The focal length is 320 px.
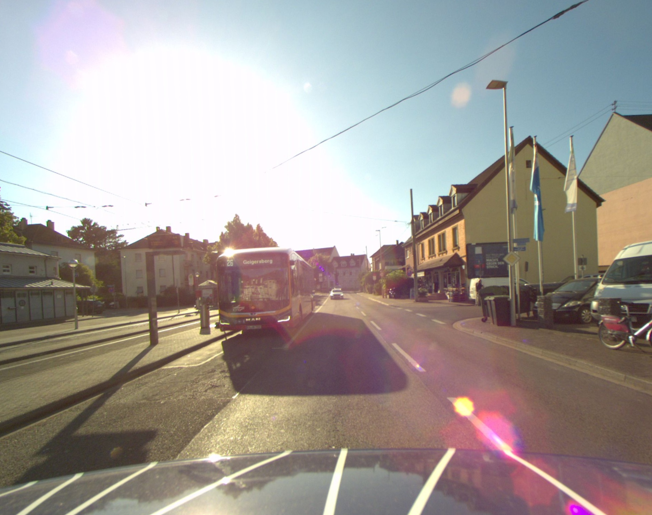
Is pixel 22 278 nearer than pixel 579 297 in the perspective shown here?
No

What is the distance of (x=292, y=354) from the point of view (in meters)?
8.21

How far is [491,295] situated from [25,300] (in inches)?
1234

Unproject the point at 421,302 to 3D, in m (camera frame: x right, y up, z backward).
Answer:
(8.42, -3.97, -27.01)

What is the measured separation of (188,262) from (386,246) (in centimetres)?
4418

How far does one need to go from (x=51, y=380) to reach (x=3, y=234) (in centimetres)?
5213

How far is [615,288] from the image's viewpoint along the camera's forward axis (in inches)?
313

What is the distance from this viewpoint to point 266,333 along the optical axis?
12.7 meters

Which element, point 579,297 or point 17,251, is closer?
point 579,297

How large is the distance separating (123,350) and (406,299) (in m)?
27.5

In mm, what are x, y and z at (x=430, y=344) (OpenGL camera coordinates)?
(3042, -2503, -8770)

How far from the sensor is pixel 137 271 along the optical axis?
57323 millimetres

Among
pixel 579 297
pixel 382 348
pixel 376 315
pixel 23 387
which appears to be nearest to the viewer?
pixel 23 387

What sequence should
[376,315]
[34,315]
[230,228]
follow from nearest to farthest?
[376,315]
[34,315]
[230,228]

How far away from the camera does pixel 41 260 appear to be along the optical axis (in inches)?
1123

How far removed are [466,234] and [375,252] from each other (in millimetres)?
50543

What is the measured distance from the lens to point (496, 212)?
83.2ft

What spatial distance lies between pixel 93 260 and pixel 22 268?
4190 cm

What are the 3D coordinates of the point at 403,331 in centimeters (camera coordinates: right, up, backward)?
(289, -274, -1133)

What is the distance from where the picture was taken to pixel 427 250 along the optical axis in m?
36.0

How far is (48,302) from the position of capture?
1043 inches

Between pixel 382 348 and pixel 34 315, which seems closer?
pixel 382 348

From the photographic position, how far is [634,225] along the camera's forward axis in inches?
1130
